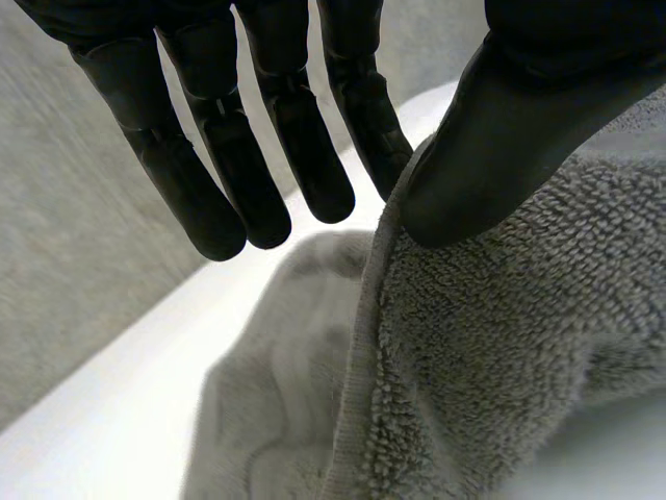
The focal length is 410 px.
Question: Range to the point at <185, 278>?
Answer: Approximately 60.6 centimetres.

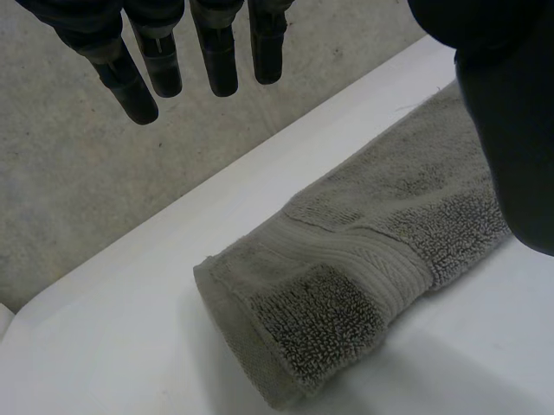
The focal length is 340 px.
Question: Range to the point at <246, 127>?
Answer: Approximately 67.2 centimetres.

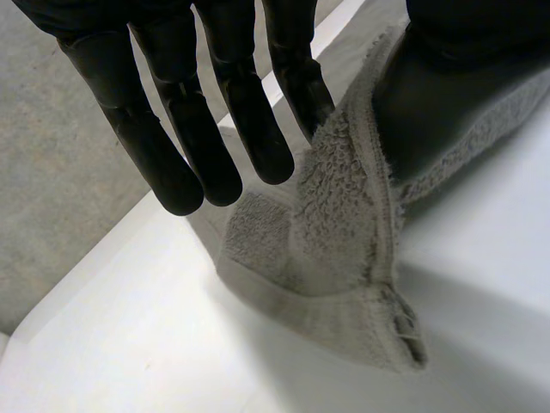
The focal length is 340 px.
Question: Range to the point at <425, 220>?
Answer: Approximately 17.4 centimetres.

